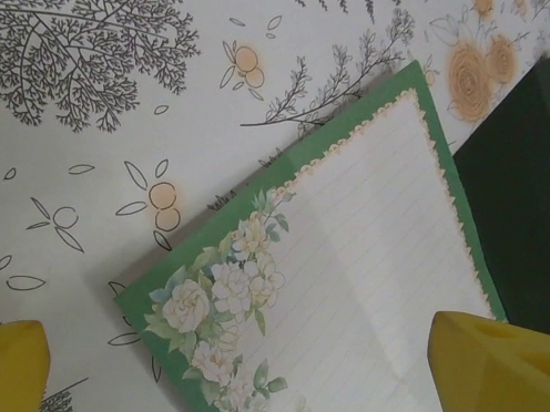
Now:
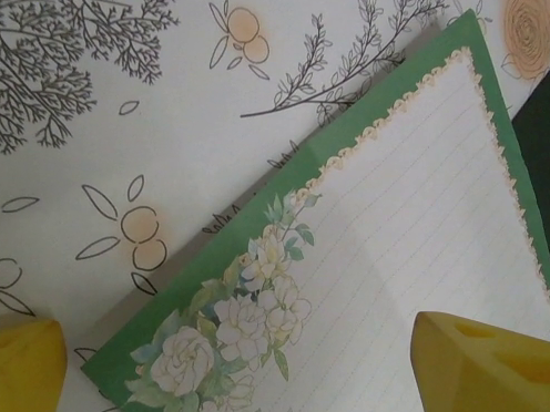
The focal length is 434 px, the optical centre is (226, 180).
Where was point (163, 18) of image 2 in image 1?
[190, 49]
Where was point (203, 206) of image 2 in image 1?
[209, 188]
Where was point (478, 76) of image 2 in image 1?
[422, 112]
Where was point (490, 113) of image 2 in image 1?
[432, 142]
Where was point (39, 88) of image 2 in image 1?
[101, 89]
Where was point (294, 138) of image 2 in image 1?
[279, 146]
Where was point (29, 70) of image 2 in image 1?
[96, 76]
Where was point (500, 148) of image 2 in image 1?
[441, 171]
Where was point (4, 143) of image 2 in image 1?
[75, 125]
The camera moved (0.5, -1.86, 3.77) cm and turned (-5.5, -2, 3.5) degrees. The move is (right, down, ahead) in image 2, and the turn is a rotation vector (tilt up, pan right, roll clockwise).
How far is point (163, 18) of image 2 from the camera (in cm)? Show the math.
In image 1: (190, 49)
Lens distortion: small
Corrected for the turn = (190, 49) rotated by (5.5, 2, -3.5) degrees = (195, 5)
Parallax in x = 195 − 163 = 32 px
Pixels from centre = 195 − 226 = -31 px
Depth = (focal length × move right − pixels from centre × move ahead) / parallax = (434 × 0.5 − (-31) × 3.77) / 32 = (217 − (-116.87)) / 32 = 333.87 / 32 = 10.4 cm
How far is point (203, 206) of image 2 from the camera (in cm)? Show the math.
In image 1: (209, 188)
Lens distortion: small
Corrected for the turn = (209, 188) rotated by (5.5, 2, -3.5) degrees = (223, 147)
Parallax in y = 147 − 206 = -59 px
Pixels from centre = 147 − 180 = -33 px
Depth = (focal length × move down − pixels from centre × move ahead) / parallax = (434 × (-1.86) − (-33) × 3.77) / (-59) = (-807.24 − (-124.41)) / (-59) = -682.83 / (-59) = 11.6 cm
